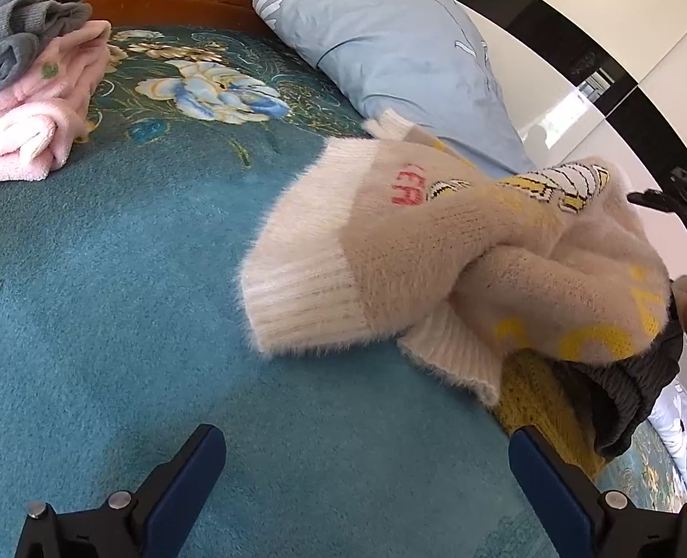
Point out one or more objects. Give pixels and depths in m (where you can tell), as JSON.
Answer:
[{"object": "teal floral bedspread", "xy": [157, 305], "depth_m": 0.136}, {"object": "pink fleece garment", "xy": [8, 123]}]

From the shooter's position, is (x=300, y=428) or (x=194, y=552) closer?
(x=194, y=552)

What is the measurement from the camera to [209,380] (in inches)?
4.95

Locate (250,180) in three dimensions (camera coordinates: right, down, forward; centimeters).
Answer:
(-6.9, -7.4, 23.9)

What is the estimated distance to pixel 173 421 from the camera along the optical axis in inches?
4.20

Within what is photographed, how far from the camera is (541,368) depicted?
21.2cm

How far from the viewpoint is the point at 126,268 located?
5.45 inches

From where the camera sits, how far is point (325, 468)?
124 mm

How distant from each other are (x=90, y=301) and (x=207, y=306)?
5.7 cm

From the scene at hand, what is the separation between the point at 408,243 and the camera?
154mm

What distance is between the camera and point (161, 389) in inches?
4.42

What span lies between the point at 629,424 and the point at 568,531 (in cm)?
18.7

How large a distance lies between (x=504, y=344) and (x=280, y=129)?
291 mm

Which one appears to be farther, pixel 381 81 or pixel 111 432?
pixel 381 81

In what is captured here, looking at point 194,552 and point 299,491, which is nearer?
point 194,552

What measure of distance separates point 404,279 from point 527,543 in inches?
7.04

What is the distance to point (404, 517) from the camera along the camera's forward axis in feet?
0.40

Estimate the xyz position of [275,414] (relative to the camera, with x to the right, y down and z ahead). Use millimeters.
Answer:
(-29, 55, 131)
